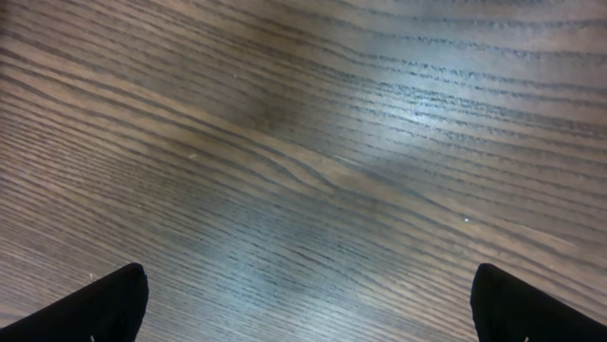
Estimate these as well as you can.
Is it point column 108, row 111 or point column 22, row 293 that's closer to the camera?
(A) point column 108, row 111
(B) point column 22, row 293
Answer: A
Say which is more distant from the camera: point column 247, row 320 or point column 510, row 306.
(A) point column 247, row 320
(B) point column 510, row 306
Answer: A
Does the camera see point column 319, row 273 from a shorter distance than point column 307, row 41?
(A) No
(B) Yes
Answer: A
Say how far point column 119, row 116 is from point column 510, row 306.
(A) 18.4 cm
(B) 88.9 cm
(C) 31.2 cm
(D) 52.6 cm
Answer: A
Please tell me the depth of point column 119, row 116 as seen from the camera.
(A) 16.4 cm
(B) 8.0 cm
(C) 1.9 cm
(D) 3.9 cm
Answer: A
